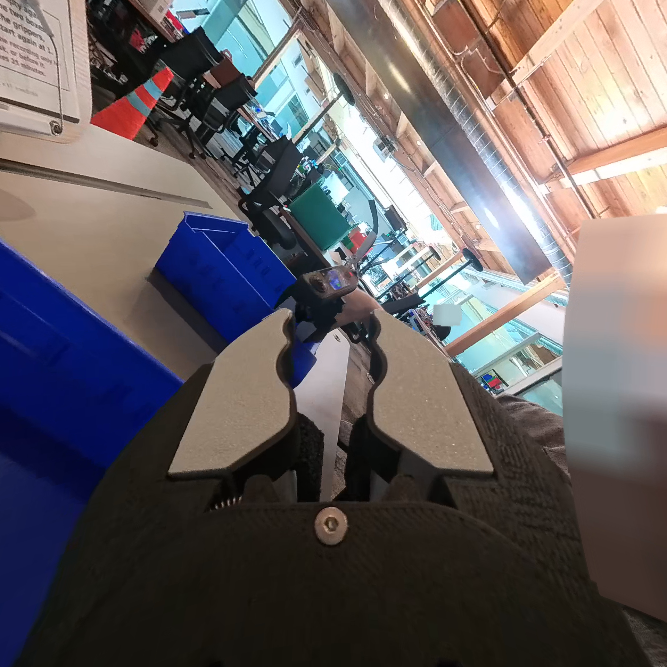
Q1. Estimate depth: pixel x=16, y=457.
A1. I'd say 19 centimetres.

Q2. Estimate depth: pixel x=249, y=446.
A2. I'd say 7 centimetres.

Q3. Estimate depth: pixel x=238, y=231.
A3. I'd say 57 centimetres.

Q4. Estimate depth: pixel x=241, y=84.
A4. I'd say 299 centimetres.

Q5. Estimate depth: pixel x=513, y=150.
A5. I'd say 342 centimetres.

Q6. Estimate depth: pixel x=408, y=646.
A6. I'd say 4 centimetres.

